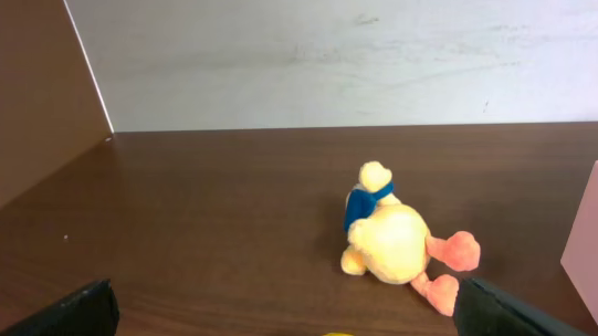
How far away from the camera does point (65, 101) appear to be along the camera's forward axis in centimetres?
62.9

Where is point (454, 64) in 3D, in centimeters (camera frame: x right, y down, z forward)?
(23.7, -15.7, 55.2)

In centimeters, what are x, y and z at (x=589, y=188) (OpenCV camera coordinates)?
(23.3, 1.6, 29.2)

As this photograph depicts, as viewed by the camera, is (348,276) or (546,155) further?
(546,155)

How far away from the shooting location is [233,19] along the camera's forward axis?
582mm

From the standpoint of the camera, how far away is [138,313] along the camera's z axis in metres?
0.317

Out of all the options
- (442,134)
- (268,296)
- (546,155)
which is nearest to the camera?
(268,296)

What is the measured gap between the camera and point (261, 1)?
56.0cm

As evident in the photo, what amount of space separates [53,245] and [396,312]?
1.303ft

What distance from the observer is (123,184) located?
0.537 metres

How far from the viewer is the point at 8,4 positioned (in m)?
0.530

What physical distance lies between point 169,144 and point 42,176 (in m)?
0.211

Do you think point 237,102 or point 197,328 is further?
point 237,102

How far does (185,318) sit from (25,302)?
17.5 centimetres

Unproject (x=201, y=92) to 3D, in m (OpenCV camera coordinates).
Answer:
(-0.180, -0.140, 0.659)

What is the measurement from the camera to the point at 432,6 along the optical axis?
518mm

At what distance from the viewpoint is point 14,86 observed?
0.537m

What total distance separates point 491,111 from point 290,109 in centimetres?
32.9

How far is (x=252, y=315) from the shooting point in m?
0.304

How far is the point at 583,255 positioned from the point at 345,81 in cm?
40.3

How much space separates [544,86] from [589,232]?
0.334 m

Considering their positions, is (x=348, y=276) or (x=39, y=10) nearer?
(x=348, y=276)

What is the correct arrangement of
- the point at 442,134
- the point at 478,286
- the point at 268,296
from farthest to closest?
the point at 442,134 > the point at 268,296 > the point at 478,286
